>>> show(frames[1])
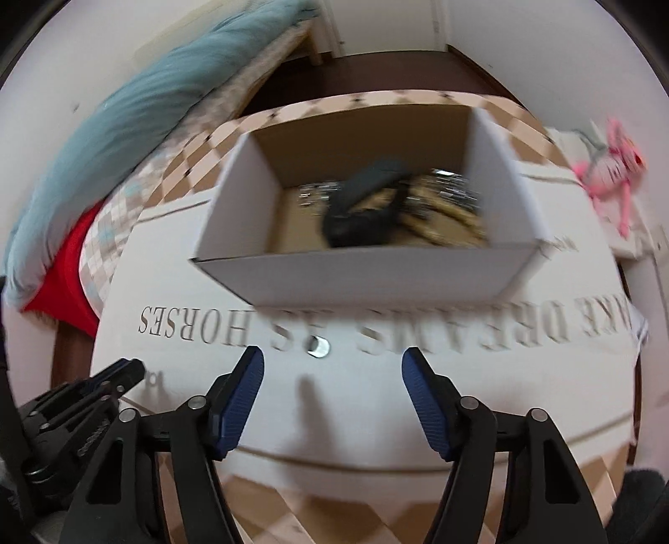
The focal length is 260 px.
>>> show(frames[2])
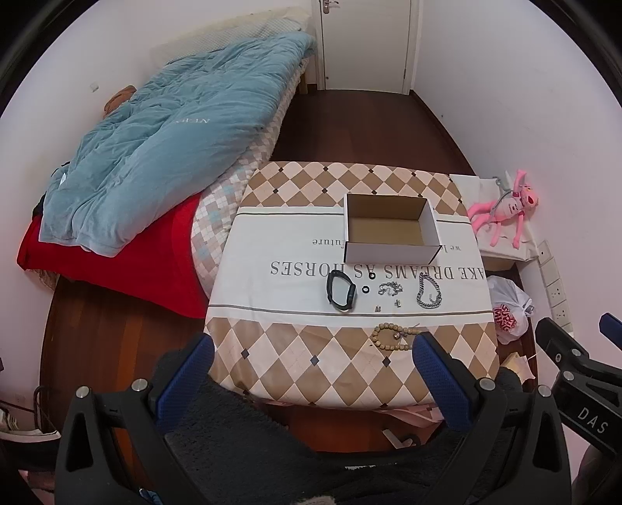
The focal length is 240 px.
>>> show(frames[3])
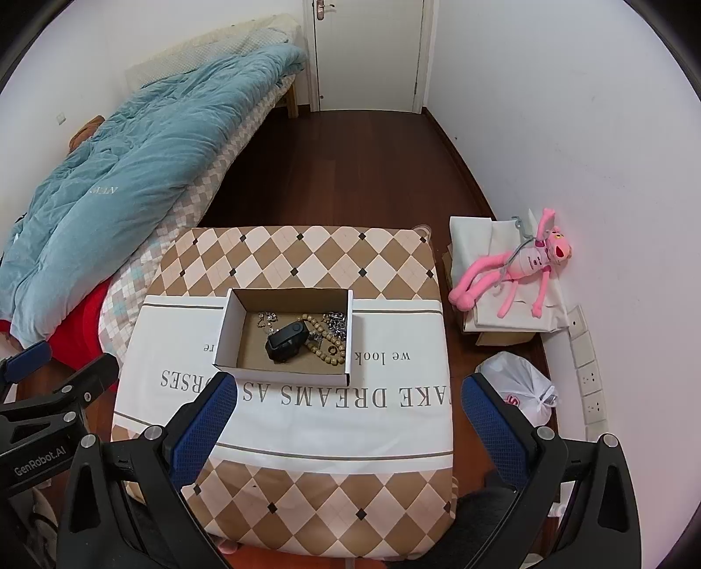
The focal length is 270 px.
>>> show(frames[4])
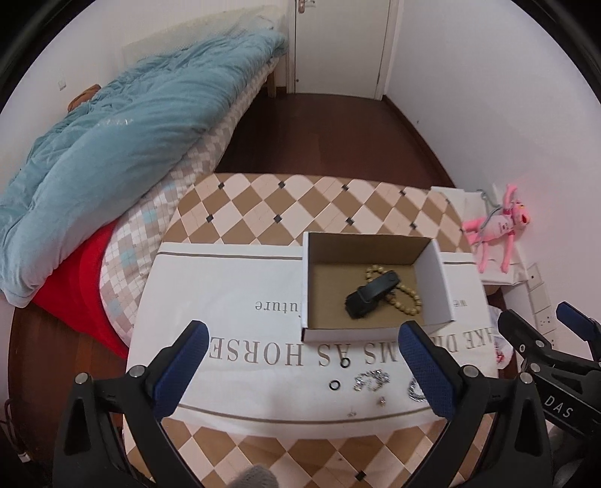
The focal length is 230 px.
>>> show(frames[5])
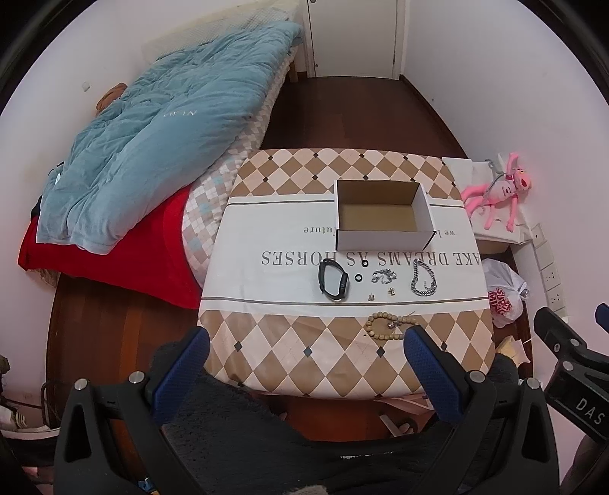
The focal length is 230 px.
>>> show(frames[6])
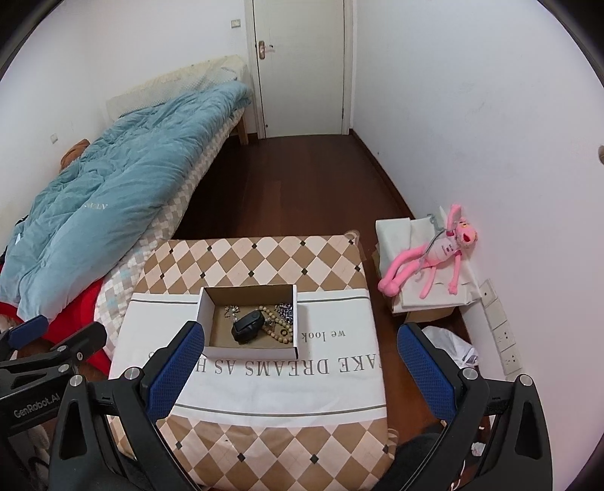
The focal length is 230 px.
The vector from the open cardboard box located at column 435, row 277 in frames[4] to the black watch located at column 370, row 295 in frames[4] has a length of 98 mm.
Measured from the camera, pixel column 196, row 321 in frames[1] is 192 mm away.
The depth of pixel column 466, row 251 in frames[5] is 413 mm.
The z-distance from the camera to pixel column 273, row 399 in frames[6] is 343 mm.
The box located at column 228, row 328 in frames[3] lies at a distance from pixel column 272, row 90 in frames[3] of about 1348 mm.
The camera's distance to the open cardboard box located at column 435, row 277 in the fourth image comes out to 267 mm.
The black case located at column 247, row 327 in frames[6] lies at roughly 387 mm from the camera.
